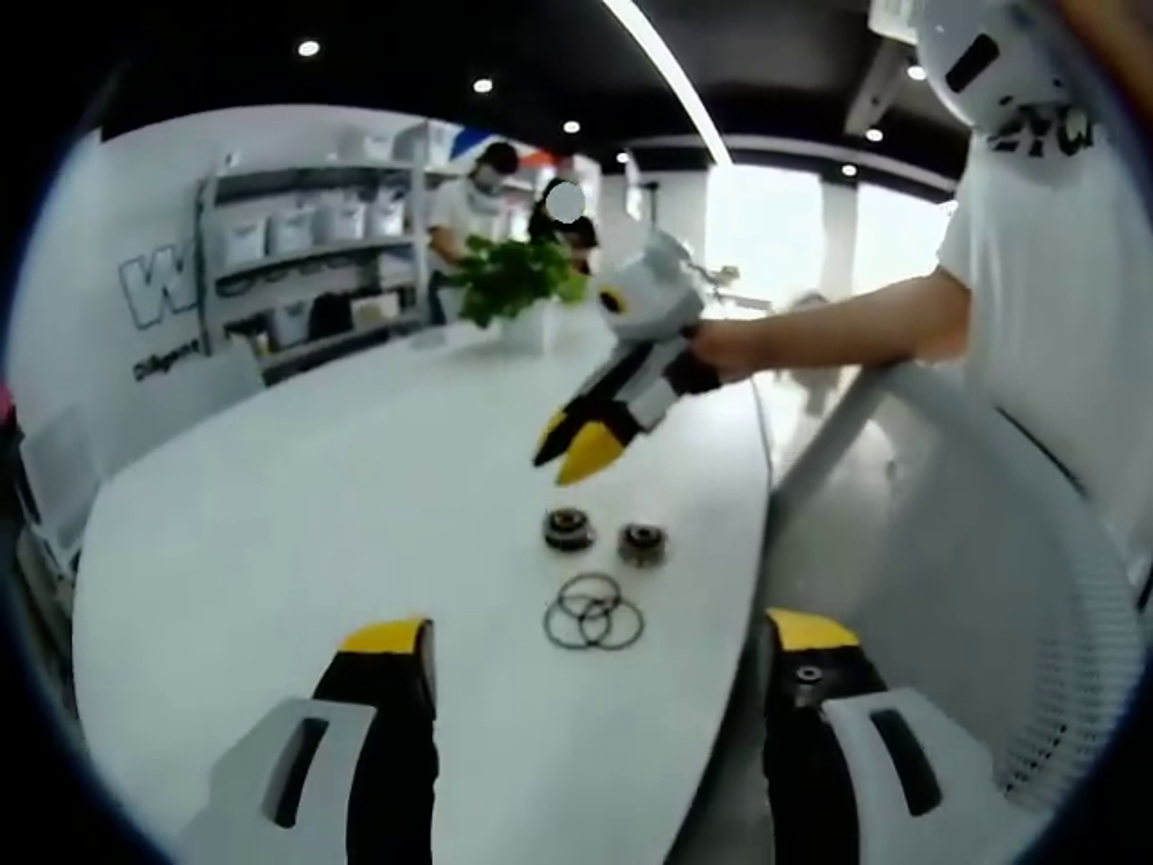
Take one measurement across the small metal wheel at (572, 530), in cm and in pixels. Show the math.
Actual size ≈ 4.1 cm
Endpoints: (543, 530), (593, 530)
Size in the image = 593 − 543 = 50 px
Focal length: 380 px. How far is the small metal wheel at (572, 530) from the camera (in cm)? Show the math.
Distance = focal length × actual size / size in the image = 380 × 4.1 / 50 = 31.2 cm
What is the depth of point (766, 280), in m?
4.286
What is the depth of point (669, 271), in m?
0.250
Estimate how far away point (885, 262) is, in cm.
334.9
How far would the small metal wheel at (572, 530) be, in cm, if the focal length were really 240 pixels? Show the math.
Distance = focal length × actual size / size in the image = 240 × 4.1 / 50 = 19.7 cm
